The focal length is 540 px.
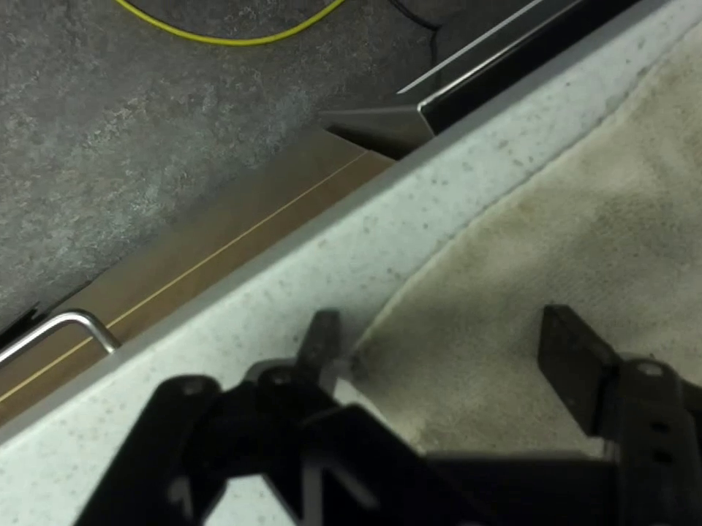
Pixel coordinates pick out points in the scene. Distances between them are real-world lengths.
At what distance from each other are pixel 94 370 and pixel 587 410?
152 mm

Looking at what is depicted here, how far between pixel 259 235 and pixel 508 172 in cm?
20.2

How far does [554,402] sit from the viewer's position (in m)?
0.182

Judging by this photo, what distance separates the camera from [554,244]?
0.166m

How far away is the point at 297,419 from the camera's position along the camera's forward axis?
114 mm

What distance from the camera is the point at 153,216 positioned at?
1.049 m

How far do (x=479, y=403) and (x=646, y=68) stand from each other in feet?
0.372

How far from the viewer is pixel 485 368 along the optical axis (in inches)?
6.91

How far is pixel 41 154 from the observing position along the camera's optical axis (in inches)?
39.34

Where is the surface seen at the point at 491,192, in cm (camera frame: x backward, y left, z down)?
(-16.1, -4.2, -2.1)

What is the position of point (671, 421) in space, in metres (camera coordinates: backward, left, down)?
(-0.097, -0.057, 0.028)

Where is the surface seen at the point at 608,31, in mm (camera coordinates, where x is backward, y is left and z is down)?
(-162, -76, -69)

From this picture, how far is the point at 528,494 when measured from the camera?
3.47 inches

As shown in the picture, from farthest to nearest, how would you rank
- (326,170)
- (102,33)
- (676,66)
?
(102,33) > (326,170) > (676,66)

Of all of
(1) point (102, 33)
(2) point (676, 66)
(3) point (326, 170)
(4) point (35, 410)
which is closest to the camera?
(2) point (676, 66)

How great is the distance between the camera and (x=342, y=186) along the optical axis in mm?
323

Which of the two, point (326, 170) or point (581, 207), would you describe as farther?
point (326, 170)

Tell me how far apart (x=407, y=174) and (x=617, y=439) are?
0.092 metres

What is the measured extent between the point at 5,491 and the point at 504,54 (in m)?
0.236

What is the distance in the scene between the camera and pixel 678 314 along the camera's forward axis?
0.178m

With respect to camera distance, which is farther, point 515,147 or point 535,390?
point 535,390

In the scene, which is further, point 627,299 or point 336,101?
point 336,101

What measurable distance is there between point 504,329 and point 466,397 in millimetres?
26
